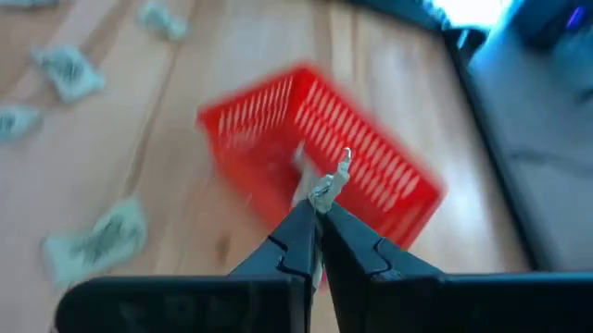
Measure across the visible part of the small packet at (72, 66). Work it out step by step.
Physical size ≈ 3.3 cm
Edge pixels: (52, 81), (85, 57)
Apparent size = √((85 − 52)² + (81 − 57)²) = 41 px
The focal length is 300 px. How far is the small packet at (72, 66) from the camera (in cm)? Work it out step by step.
Distance from the camera = focal length × physical size / apparent size = 300 × 3.3 / 41 = 24.1 cm
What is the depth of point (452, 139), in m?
0.350
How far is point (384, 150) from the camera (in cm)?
23.6
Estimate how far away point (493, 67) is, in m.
2.320
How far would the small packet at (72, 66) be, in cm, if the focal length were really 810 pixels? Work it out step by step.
Distance from the camera = focal length × physical size / apparent size = 810 × 3.3 / 41 = 65.2 cm
